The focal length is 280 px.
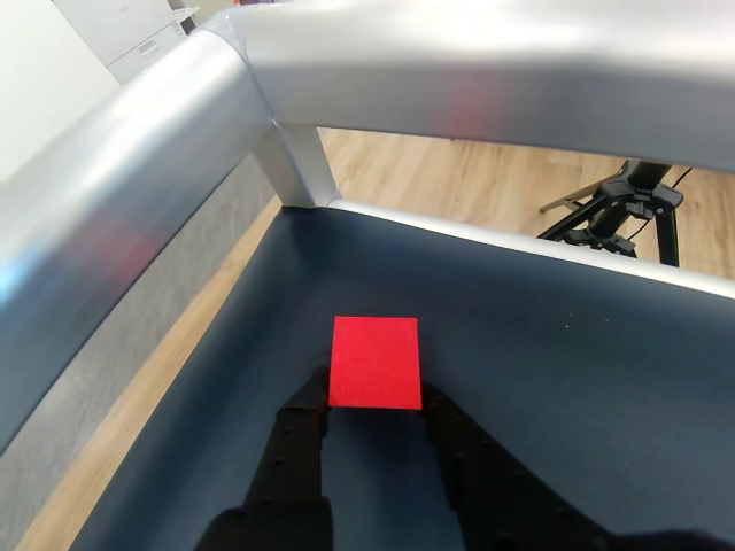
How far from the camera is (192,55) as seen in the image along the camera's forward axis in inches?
3.43
